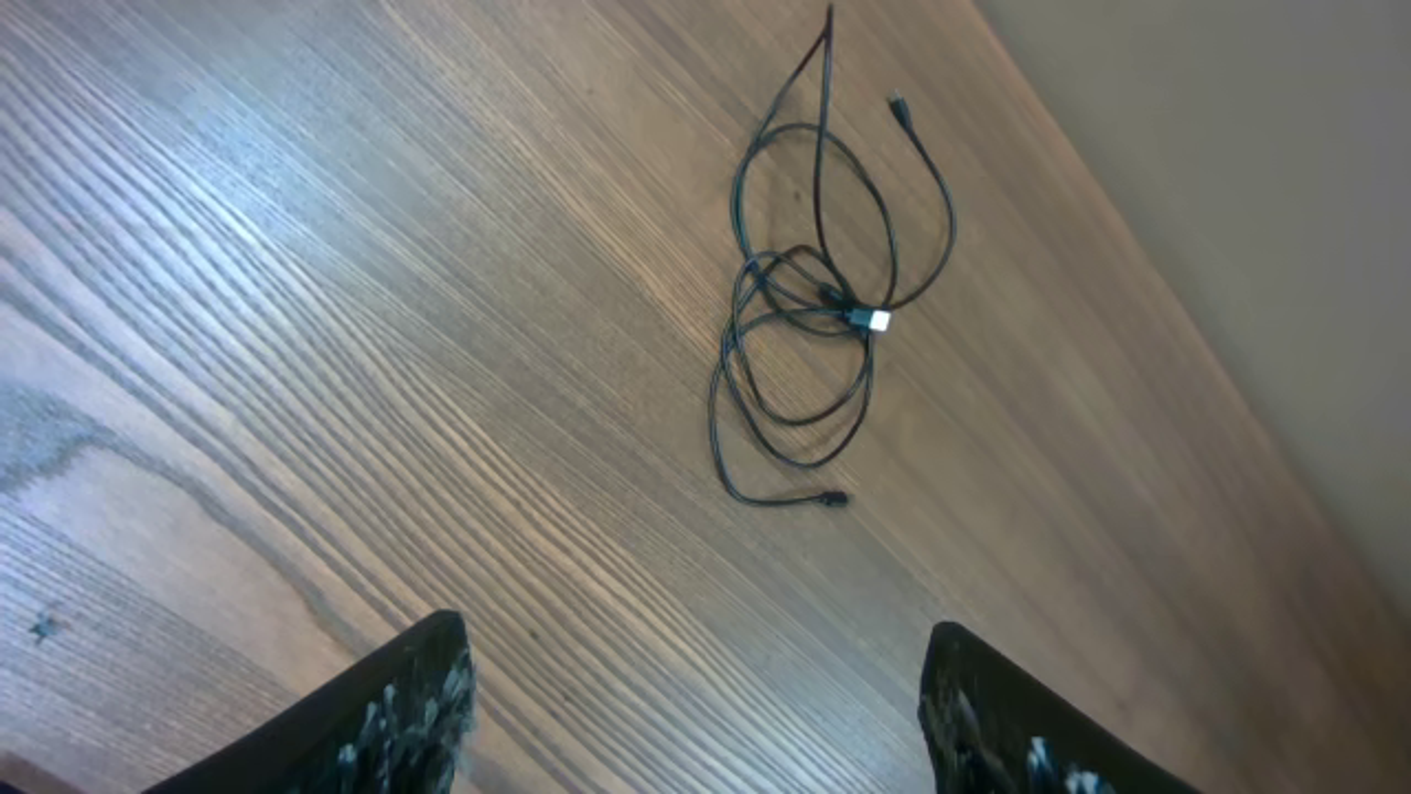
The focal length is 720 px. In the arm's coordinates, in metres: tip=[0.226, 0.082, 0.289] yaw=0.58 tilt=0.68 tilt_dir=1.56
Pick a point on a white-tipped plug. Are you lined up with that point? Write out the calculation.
White-tipped plug: pixel (876, 325)
Where the gripper would land if it went straight down: (461, 511)
Gap right in the picture ≈ 0.257 m
Gap up in the picture ≈ 0.121 m
Picture right, in the arm's axes = (cos(yaw), sin(yaw)) = (cos(0.58), sin(0.58)) = (0.836, 0.548)
Picture up, in the arm's axes = (-sin(yaw), cos(yaw)) = (-0.548, 0.836)
Move = gap right × picture right + gap up × picture up = 0.257 × (0.836, 0.548) + 0.121 × (-0.548, 0.836) = (0.149, 0.242) m
Target = tip + move = (0.226, 0.082) + (0.149, 0.242) = (0.375, 0.324) m
Distance to move = √(0.149² + 0.242²) = 0.284 m
Lined up (within 0.02 m)? 0.284 ≥ 0.02, so no
